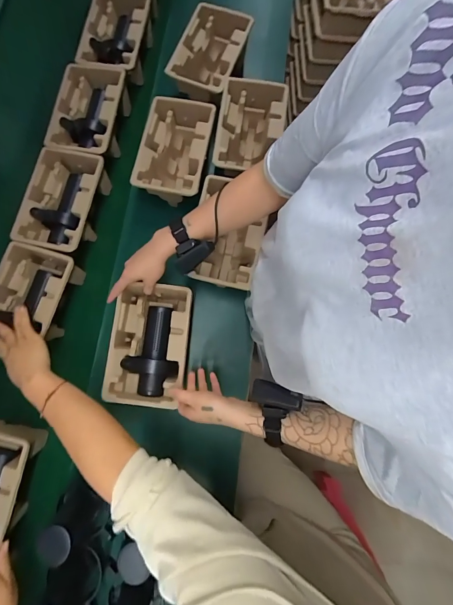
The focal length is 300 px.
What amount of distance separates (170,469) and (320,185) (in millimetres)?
454

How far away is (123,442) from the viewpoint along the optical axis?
1.590 feet

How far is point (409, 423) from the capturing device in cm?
24.0

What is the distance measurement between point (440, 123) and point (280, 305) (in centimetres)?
21.7

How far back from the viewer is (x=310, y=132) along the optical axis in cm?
30.8

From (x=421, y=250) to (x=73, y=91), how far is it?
805mm

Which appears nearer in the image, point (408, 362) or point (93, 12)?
point (408, 362)

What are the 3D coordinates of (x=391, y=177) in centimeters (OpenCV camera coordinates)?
(11.1, -8.7, 21.0)

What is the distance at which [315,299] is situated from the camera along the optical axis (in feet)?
0.94

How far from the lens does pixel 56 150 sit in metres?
0.61

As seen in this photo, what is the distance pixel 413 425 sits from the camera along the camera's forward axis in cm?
23.8

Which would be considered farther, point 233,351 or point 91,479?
point 233,351

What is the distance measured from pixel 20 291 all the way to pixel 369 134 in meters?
0.68

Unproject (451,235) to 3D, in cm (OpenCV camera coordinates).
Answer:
(12.7, -4.0, 18.1)

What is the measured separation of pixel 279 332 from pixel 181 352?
0.880 ft

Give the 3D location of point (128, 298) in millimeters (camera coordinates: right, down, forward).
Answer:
(-220, -13, 656)

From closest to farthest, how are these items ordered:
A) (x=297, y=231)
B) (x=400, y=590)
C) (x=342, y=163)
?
1. (x=342, y=163)
2. (x=297, y=231)
3. (x=400, y=590)

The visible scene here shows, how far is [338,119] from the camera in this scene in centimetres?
25.8

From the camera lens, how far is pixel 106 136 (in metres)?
0.63

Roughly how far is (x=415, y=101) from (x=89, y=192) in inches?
23.31

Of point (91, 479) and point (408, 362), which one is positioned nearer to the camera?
point (408, 362)

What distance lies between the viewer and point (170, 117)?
2.079 ft

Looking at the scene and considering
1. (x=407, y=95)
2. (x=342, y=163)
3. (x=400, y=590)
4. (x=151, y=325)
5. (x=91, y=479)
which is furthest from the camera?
(x=400, y=590)
